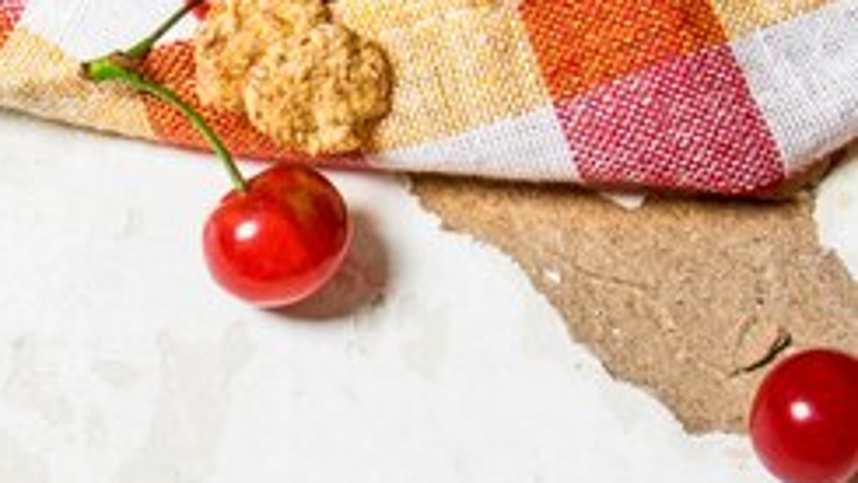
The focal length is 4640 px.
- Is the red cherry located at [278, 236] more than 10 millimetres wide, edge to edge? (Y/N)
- Y
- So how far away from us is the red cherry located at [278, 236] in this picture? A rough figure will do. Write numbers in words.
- seven hundred forty-three millimetres
